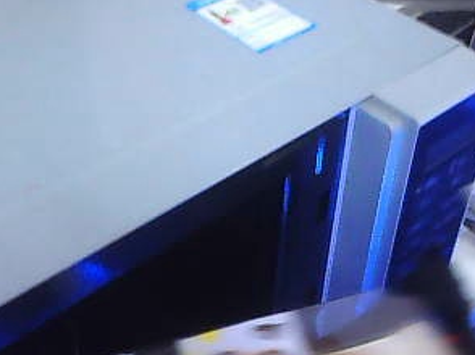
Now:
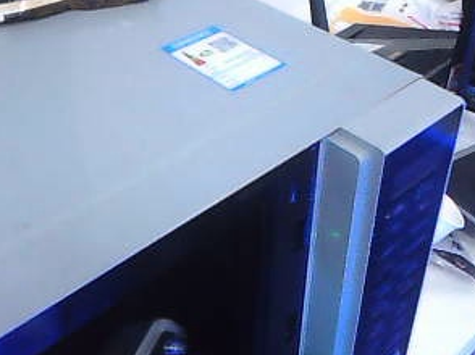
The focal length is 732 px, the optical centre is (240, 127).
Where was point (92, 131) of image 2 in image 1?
[109, 85]
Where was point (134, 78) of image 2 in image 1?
[153, 31]
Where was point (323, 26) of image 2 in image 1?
out of view
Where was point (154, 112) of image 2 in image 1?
[173, 67]
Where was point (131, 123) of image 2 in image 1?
[150, 78]
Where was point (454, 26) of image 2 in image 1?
out of view
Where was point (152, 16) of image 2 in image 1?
out of view
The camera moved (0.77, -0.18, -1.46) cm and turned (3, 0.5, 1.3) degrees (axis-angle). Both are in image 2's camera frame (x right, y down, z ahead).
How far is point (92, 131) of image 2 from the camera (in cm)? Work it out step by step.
Match in image 1: (109, 85)
Lens distortion: small
Without the rotation = (109, 85) rotated by (-3, -0.5, -1.3) degrees = (102, 126)
Shift in x = 102 - 92 = 10 px
Pixels from centre = 102 - 240 = -138 px
Depth = (focal length · move right - pixels from centre · move ahead) / shift = (732 · 0.77 - (-138) · (-1.46)) / 10 = (563.64 - 201.48) / 10 = 362.16 / 10 = 36.2 cm
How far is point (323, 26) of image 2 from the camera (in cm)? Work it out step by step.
Match in image 1: out of view, so can't triangulate
Estimated depth ≈ 63.6 cm
